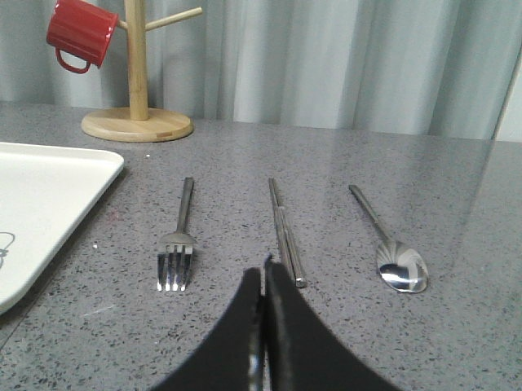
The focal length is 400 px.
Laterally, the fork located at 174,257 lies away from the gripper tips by 2.4in left.
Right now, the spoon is 8.2in from the gripper tips.
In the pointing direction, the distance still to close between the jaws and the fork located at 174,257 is 5.7in.
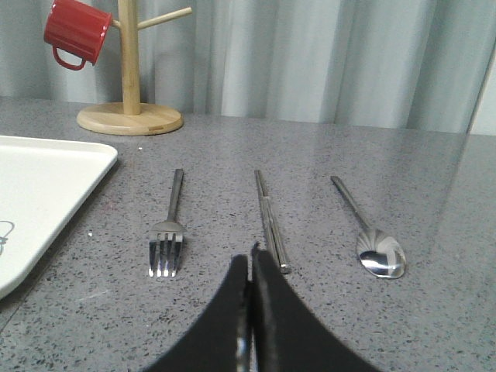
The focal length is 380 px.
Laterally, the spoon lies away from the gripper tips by 4.0in right.
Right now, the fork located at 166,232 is 7.1in from the gripper tips.
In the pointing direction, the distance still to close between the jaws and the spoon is 6.3in.
